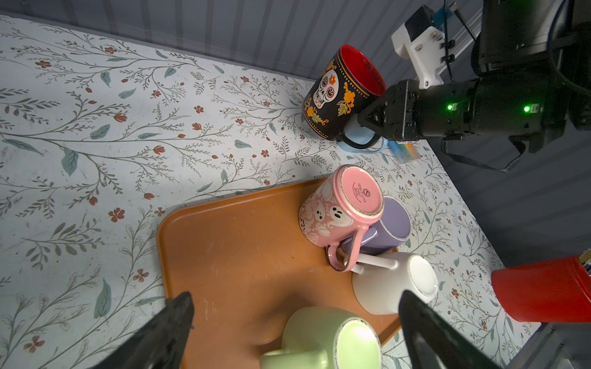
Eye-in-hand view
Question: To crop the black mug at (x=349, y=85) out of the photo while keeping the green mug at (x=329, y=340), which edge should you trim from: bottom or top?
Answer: Top.

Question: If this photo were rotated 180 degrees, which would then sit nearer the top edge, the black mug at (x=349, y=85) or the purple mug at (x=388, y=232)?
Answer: The purple mug.

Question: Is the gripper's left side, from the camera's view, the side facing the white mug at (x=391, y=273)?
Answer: No.

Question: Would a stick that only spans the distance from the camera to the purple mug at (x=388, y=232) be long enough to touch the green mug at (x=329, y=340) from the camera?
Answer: Yes.

